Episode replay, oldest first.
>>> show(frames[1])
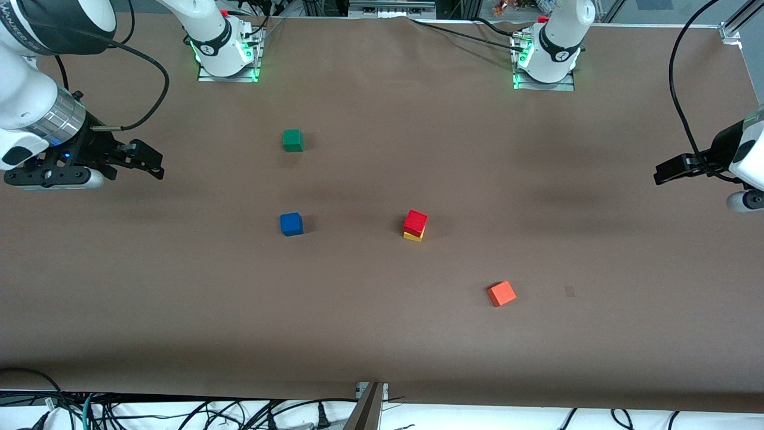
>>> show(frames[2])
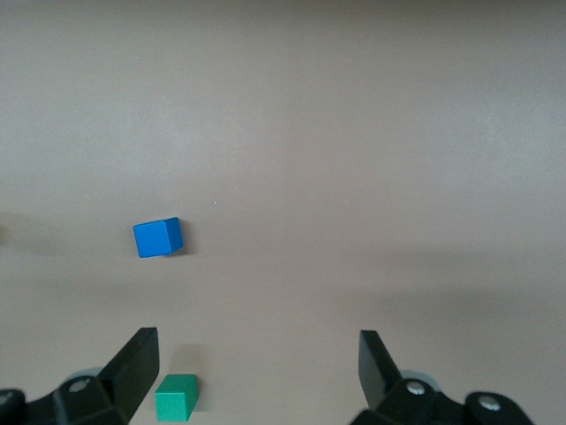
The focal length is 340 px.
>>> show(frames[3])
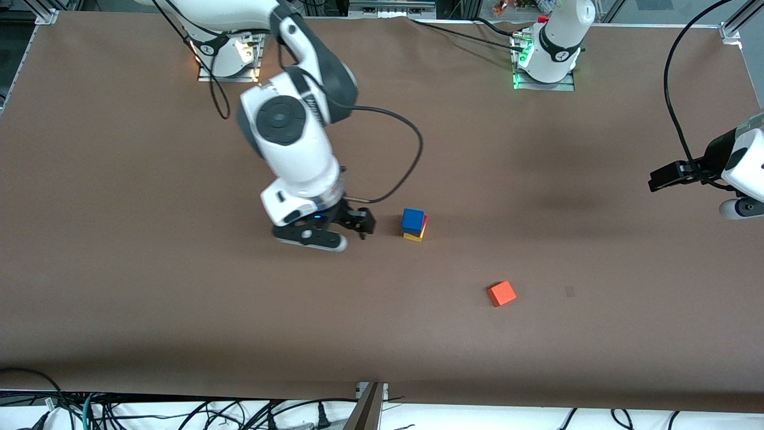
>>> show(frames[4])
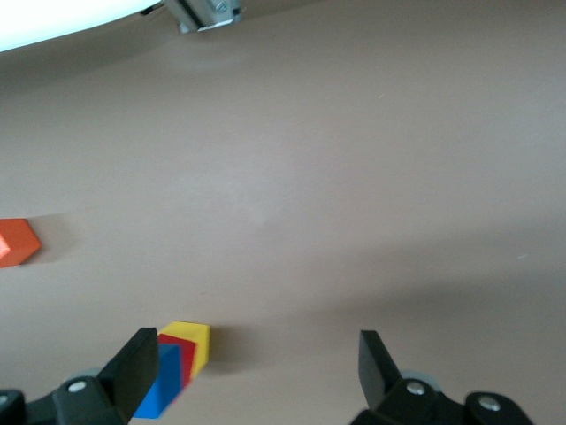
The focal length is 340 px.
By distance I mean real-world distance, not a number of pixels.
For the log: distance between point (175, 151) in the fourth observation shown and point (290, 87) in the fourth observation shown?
170 mm
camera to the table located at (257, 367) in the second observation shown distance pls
556 mm
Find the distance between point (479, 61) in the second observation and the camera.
491 mm
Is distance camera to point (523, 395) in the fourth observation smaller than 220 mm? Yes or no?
no
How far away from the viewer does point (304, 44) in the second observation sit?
501 mm
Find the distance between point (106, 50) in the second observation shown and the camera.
517 mm
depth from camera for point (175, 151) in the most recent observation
447 mm
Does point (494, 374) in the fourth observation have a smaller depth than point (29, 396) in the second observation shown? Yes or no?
yes
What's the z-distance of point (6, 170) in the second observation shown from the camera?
544 mm
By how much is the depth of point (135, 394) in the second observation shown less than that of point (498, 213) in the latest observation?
262 mm
